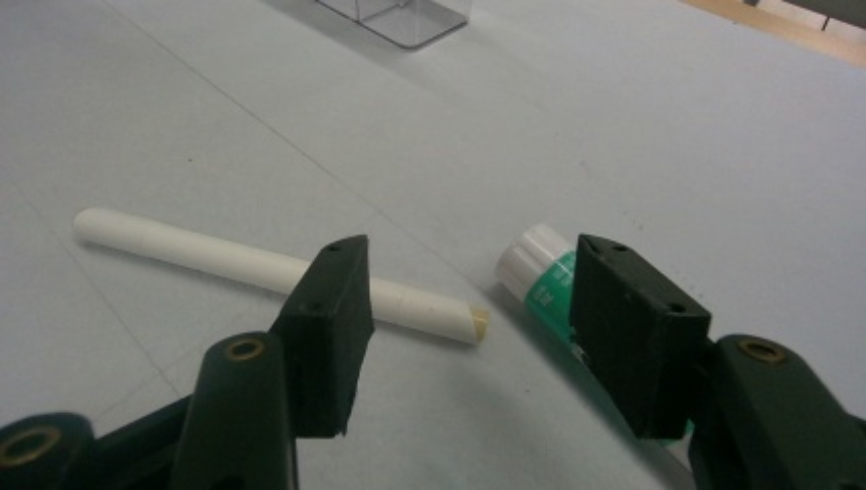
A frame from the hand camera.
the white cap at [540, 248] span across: 1.3 centimeters.
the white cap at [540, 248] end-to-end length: 2.4 centimeters.
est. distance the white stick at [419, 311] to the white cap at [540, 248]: 4.4 centimeters.
